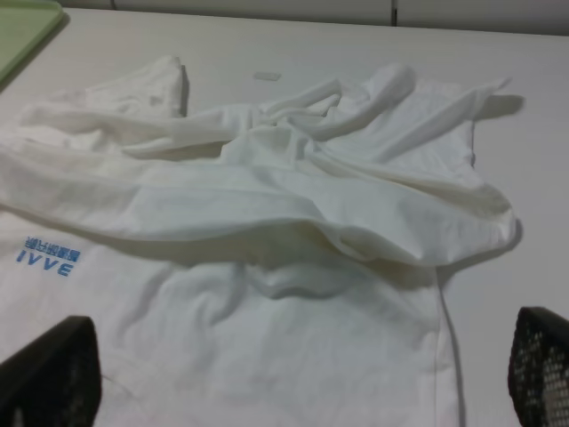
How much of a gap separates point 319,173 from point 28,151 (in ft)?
0.931

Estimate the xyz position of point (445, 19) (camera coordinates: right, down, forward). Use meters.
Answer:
(0.191, -0.232, 0.634)

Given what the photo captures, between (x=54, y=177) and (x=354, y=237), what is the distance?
278 mm

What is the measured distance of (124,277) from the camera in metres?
0.452

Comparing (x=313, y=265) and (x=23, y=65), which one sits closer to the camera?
(x=313, y=265)

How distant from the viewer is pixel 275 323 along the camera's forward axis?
0.405 metres

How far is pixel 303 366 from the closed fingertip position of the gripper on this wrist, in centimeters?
27.2

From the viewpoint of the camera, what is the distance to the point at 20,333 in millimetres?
435

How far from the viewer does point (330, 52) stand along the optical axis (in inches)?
25.00

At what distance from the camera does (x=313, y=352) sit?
0.386m

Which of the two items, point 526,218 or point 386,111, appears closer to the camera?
point 526,218

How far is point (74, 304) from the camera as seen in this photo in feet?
1.460

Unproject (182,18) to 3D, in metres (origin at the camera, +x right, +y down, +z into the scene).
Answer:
(-0.136, -0.270, 0.732)

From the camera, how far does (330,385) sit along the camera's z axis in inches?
14.55

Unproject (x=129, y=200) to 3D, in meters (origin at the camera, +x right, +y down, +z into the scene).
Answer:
(-0.136, -0.015, 0.477)

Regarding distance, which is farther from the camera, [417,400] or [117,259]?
[117,259]

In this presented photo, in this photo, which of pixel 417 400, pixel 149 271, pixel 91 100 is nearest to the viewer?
pixel 417 400

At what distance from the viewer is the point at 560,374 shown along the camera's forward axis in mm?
101

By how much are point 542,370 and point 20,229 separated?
1.614 ft

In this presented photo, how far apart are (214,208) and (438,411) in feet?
0.710

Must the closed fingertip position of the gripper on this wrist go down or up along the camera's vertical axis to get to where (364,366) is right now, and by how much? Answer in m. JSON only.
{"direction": "down", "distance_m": 0.073}

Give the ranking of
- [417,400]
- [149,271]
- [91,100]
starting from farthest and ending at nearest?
[91,100], [149,271], [417,400]

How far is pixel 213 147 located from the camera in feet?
1.806

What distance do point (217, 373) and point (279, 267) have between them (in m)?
0.096

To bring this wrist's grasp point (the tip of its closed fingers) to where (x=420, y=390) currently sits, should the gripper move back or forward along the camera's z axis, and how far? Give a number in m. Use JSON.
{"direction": "forward", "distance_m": 0.240}

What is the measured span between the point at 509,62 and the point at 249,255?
1.183 feet

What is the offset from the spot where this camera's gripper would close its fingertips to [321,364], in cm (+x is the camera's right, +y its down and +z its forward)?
(2.3, 7.3, 26.0)
